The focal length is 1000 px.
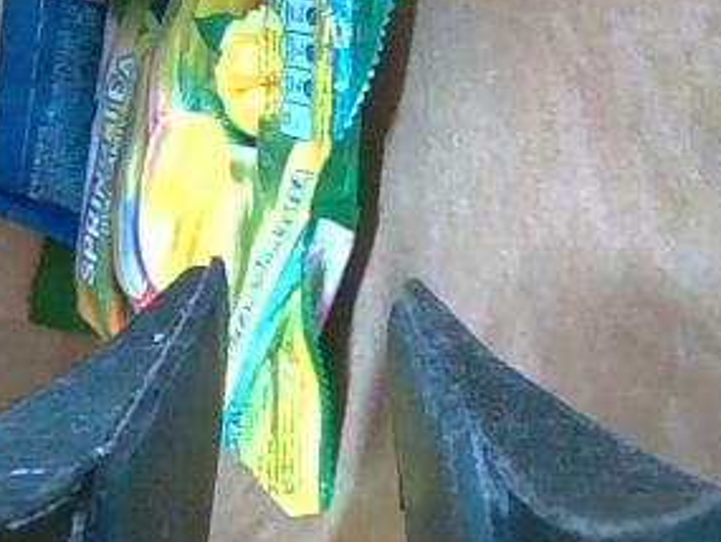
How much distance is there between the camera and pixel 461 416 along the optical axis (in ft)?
0.31

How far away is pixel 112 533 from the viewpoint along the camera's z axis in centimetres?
7.7

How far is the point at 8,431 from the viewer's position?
88mm

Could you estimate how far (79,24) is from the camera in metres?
0.29

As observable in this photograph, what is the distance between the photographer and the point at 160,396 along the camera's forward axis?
0.324 feet

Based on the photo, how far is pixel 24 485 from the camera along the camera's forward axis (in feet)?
0.24

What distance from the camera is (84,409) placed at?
9.4 cm
